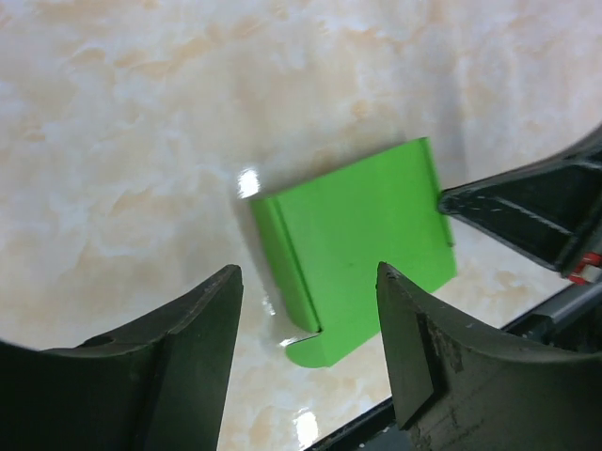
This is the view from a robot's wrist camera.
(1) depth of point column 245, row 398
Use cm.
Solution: 21.6 centimetres
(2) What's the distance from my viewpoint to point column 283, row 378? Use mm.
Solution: 228 millimetres
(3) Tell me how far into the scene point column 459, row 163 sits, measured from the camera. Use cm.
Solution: 30.0 centimetres
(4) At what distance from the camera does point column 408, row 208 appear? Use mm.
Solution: 241 millimetres
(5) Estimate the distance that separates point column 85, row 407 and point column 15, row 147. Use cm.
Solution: 15.6 centimetres
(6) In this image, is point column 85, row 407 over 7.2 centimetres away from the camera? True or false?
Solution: false
